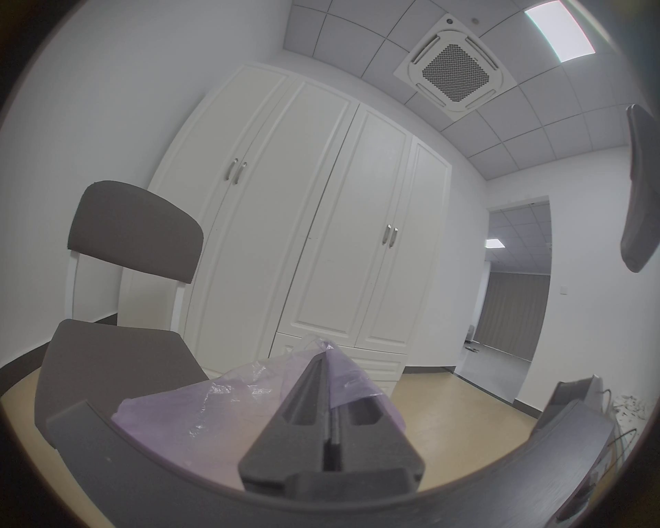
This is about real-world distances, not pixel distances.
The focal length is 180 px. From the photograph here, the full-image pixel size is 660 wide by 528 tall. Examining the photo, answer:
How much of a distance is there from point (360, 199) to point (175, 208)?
2.488ft

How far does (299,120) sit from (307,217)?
518 millimetres

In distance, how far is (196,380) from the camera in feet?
0.951

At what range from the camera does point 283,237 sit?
74.2 centimetres

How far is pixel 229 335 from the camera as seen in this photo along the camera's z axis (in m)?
0.683

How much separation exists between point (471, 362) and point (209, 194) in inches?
171.88

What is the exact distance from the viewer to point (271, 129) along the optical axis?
0.700 metres

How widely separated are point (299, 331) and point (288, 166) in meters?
0.750

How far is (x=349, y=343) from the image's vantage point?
849 millimetres

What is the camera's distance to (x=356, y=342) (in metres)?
0.861

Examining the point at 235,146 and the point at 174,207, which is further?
the point at 235,146

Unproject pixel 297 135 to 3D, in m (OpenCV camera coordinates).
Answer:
(-0.154, -0.623, 0.738)

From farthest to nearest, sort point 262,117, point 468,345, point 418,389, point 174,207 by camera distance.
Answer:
point 468,345 → point 418,389 → point 262,117 → point 174,207

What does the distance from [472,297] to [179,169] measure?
10.077 feet

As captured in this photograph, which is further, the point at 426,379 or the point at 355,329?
the point at 426,379

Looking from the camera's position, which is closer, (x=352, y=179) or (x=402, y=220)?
(x=352, y=179)

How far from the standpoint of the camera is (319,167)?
30.56 inches

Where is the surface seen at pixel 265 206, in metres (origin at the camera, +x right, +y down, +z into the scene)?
(-0.272, -0.246, 0.715)

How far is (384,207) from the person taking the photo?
884 mm

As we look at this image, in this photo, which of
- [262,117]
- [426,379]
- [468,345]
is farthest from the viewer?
[468,345]

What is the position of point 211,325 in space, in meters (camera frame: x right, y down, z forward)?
(-0.511, 0.261, 0.661)

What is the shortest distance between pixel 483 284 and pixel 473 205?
4.000 meters

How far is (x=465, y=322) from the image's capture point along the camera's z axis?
195.1 cm
